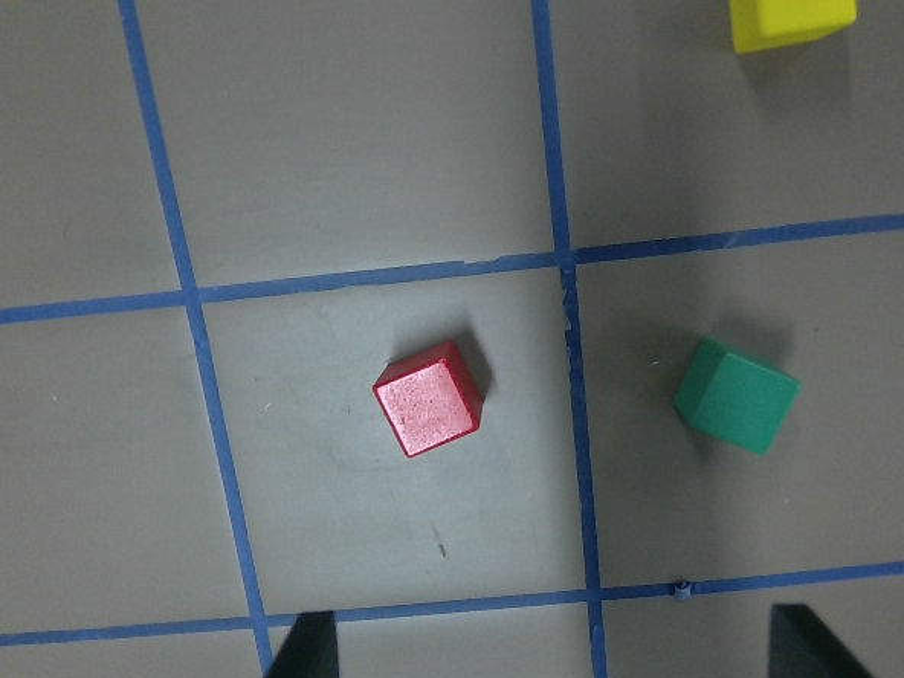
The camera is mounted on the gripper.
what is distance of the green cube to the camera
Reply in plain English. The green cube is at a depth of 41.9 centimetres.
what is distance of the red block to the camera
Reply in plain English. The red block is at a depth of 41.7 centimetres.
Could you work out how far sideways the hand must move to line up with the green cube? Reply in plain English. In the left-right direction, the green cube is displaced from the claw by 13.1 centimetres right.
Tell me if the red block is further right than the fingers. Nope.
